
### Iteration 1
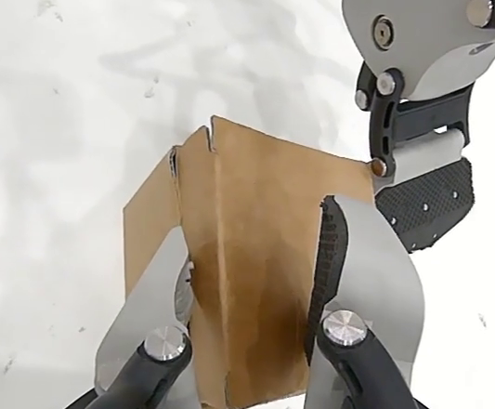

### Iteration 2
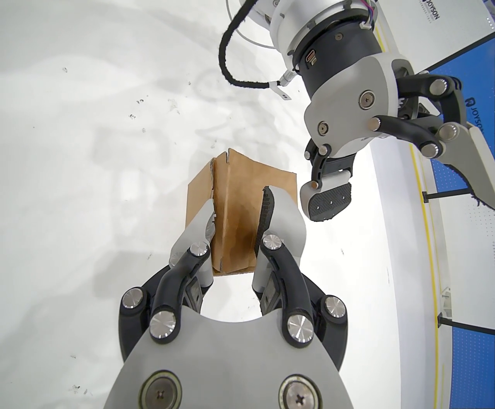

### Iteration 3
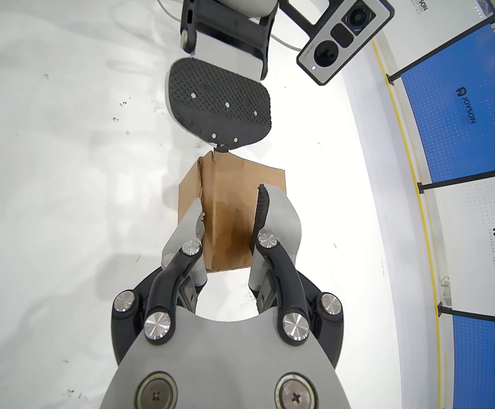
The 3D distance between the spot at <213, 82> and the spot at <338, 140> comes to 33.9 cm.
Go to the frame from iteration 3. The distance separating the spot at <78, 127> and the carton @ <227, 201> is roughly 17.2 cm.
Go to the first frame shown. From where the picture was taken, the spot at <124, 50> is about 23.9 cm away.
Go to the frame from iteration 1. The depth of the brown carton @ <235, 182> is 12.6 cm.
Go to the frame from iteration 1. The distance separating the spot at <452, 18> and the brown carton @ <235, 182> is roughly 8.4 cm.
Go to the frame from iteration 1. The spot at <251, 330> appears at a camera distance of 11.3 cm.
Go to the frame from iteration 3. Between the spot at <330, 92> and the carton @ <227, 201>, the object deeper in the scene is the spot at <330, 92>.
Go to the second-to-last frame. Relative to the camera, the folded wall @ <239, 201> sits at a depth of 13.4 cm.
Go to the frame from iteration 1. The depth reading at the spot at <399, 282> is 9.6 cm.
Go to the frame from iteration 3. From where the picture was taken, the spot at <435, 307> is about 180.9 cm away.
